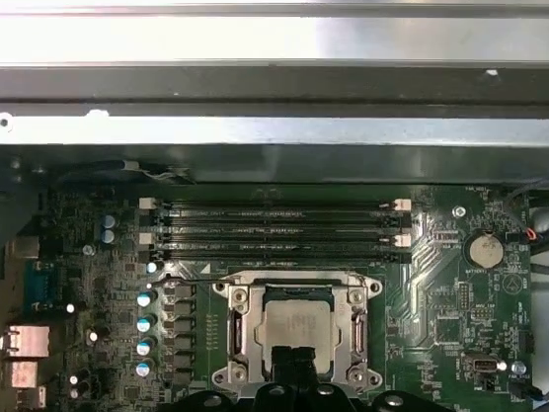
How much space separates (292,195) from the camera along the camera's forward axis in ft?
0.787

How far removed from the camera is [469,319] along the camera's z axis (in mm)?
238

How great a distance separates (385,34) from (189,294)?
8.55 inches

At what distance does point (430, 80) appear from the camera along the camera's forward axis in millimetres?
93

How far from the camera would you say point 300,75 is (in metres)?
0.093

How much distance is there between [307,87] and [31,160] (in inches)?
5.60

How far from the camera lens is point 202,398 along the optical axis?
0.108 metres

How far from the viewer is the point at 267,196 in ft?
0.788

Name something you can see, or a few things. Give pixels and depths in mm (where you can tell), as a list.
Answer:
- cpu cover [231, 334]: 231 mm
- green motherboard [446, 312]: 238 mm
- thin wire lever [196, 281]

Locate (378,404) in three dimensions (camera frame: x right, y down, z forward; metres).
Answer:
(0.029, 0.054, 0.106)

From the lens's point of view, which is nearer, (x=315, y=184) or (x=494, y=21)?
(x=315, y=184)

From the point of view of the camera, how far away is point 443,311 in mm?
238

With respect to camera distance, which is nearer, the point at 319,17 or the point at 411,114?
the point at 411,114

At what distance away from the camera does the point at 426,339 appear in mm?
237

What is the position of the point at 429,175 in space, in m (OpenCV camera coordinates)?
(0.081, -0.016, 0.207)

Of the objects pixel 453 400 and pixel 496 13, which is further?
pixel 496 13

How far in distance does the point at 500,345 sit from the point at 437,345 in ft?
0.125

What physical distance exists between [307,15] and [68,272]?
9.11 inches
